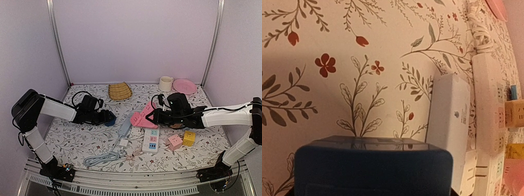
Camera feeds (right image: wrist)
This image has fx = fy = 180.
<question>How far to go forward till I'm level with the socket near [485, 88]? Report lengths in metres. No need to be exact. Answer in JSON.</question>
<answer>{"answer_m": 0.14}</answer>
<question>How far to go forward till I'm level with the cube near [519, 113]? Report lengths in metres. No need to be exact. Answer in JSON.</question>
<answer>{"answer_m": 0.16}</answer>
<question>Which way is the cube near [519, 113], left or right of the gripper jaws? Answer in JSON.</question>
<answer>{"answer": "right"}</answer>
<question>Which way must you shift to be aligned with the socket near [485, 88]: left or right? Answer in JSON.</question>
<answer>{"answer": "right"}</answer>
